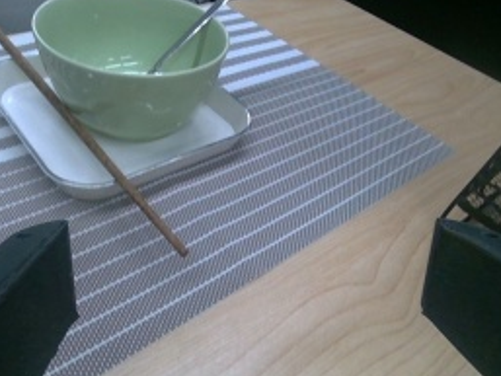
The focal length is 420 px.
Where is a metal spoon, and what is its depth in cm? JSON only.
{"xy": [201, 22], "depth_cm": 29.2}
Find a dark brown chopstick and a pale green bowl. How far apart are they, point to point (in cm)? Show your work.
Dark brown chopstick: pixel (80, 129), depth ≈ 25.6 cm
Pale green bowl: pixel (106, 28), depth ≈ 30.3 cm
Gap in the image plane ≈ 8.3 cm
Depth gap = 30.3 − 25.6 = 4.7 cm
Total distance = √(gap in the image plane² + depth gap²) = √(8.3² + 4.7²) = 9.5 cm
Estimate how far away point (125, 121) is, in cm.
26.0
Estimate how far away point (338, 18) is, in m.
0.505
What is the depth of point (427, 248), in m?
0.267
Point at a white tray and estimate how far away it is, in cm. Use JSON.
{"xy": [69, 162], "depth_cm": 26.5}
